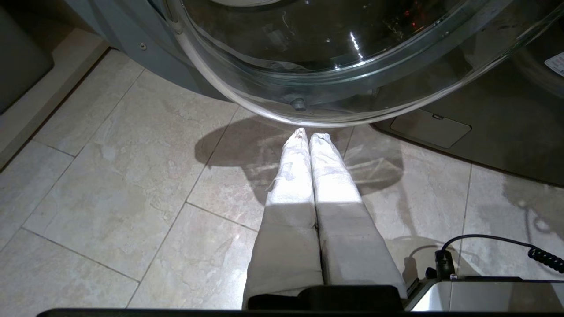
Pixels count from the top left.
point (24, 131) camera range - 0.790 m
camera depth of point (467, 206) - 0.732 m
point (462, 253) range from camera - 0.688 m
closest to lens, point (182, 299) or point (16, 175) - point (182, 299)
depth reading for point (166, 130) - 0.820 m
